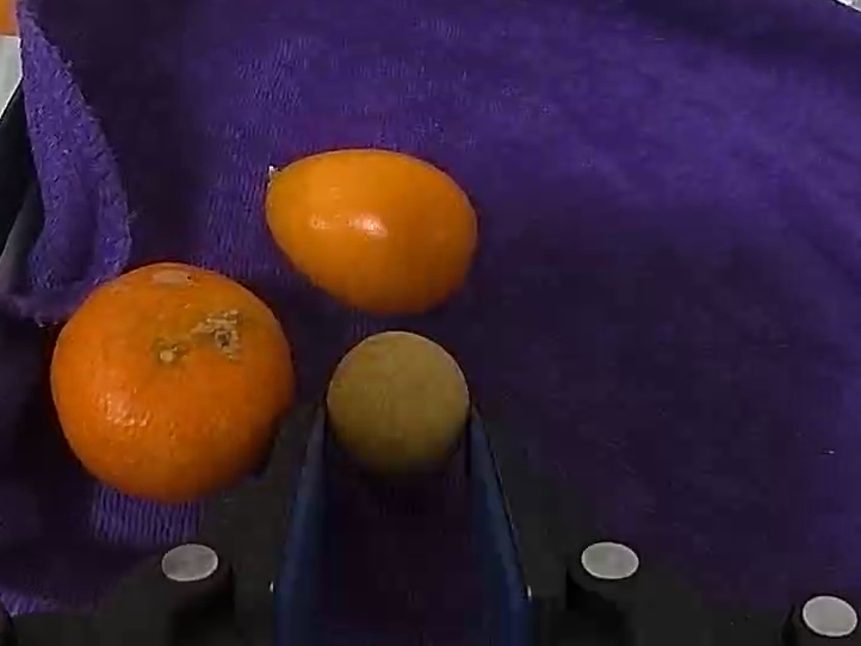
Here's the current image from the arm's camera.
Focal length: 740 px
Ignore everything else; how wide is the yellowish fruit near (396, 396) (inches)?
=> 0.9
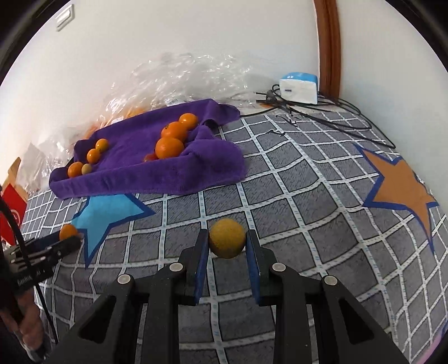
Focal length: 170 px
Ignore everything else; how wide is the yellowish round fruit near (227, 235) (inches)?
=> 0.9
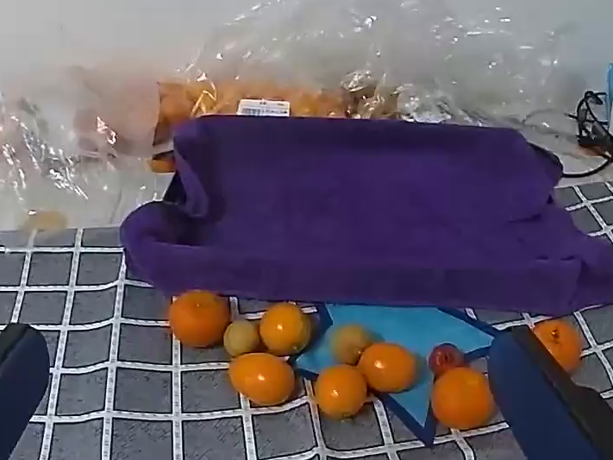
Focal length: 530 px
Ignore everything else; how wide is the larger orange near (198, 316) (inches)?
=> 1.6
